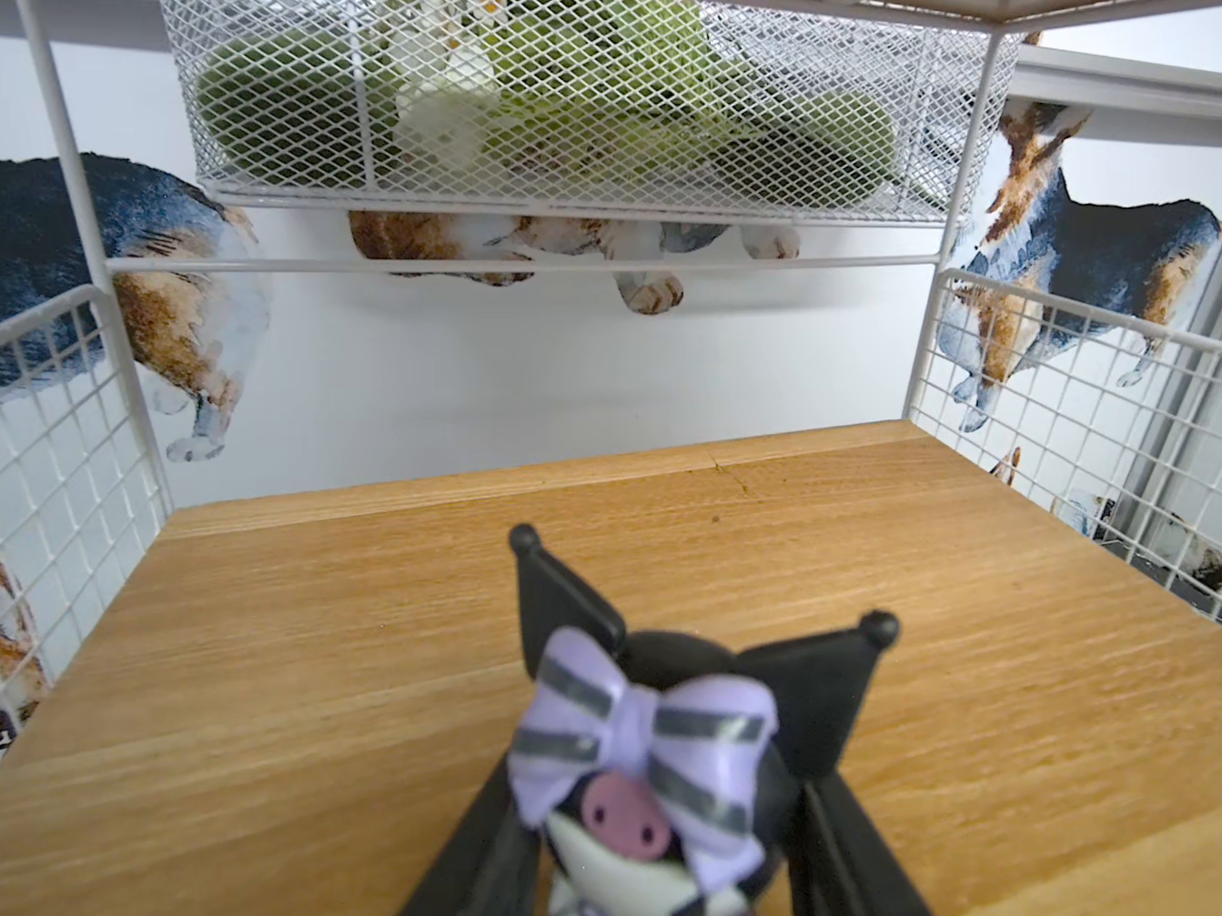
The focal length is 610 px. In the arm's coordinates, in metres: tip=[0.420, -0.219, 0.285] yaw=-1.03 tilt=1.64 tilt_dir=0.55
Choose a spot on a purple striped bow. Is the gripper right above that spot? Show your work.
Purple striped bow: pixel (623, 726)
Where the gripper would land: (655, 887)
Offset right in the picture ≈ -0.007 m
Offset up in the picture ≈ -0.021 m, ignoring height (the point only appears above the landing spot because of the viewpoint)
Picture right, in the arm's axes = (cos(yaw), sin(yaw)) = (cos(-1.03), sin(-1.03)) = (0.515, -0.857)
Picture up, in the arm's axes = (-sin(yaw), cos(yaw)) = (0.857, 0.515)
Move = offset right · picture right + offset up · picture up = -0.007 · (0.515, -0.857) + (-0.021) · (0.857, 0.515) = (-0.022, -0.005) m
New position = tip + move = (0.420, -0.219) + (-0.022, -0.005) = (0.398, -0.224) m
Distance to move = √((-0.022)² + (-0.005)²) = 0.023 m
Lined up (within 0.02 m)? 0.023 ≥ 0.02, so no
